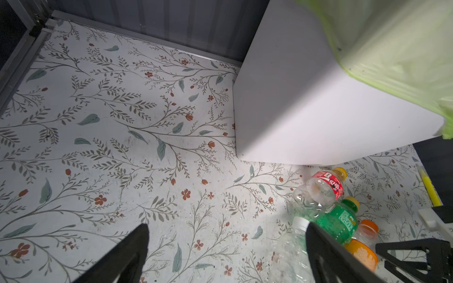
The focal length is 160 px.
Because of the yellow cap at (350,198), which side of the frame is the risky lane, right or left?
right
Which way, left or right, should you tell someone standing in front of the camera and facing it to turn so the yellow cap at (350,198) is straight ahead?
left
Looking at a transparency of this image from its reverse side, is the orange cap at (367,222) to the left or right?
left
